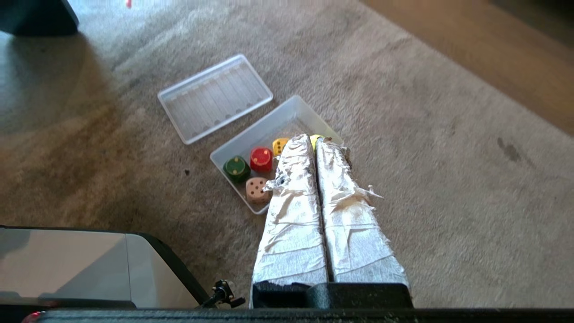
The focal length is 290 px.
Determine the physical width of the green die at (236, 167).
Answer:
Around 52 mm.
